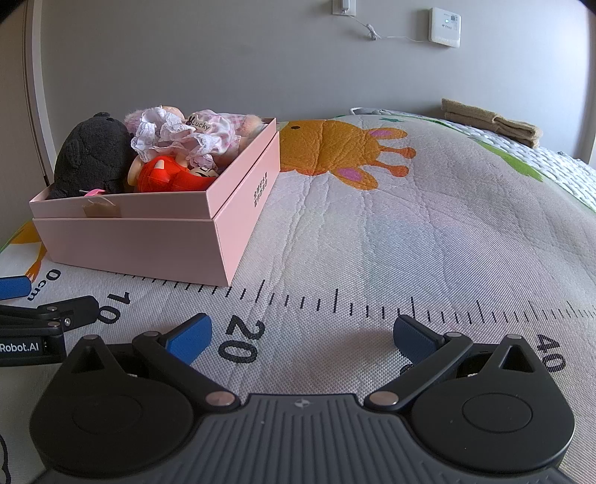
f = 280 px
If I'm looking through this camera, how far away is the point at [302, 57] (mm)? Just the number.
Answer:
845
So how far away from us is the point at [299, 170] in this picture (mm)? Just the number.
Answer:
334
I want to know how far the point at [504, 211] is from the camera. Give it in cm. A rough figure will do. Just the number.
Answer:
25
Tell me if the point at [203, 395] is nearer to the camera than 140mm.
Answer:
yes
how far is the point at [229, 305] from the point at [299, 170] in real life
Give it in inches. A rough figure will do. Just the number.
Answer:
9
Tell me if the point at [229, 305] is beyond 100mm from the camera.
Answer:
yes
